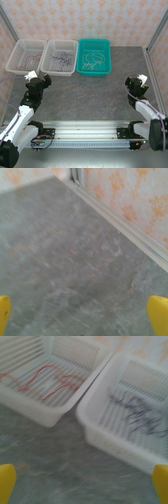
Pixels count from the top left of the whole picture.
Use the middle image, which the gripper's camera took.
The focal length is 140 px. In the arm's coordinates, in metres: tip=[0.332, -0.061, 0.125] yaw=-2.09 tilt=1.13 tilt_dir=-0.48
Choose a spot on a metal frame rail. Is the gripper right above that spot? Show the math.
Metal frame rail: at (129, 231)
Going straight down, the gripper lands at: (85, 330)
Error right in the picture ~ 0.103 m
Error up in the picture ~ 0.189 m
Picture right, in the arm's axes = (cos(yaw), sin(yaw)) = (cos(-2.09), sin(-2.09)) = (-0.496, -0.868)
Picture up, in the arm's axes = (-sin(yaw), cos(yaw)) = (0.868, -0.496)
Move = error right * picture right + error up * picture up = 0.103 * (-0.496, -0.868) + 0.189 * (0.868, -0.496) = (0.113, -0.183) m
New position = tip + move = (0.332, -0.061) + (0.113, -0.183) = (0.445, -0.244) m
Length of the move = sqrt(0.113**2 + (-0.183)**2) = 0.215 m
Lined up (within 0.02 m)? 0.215 >= 0.02, so no
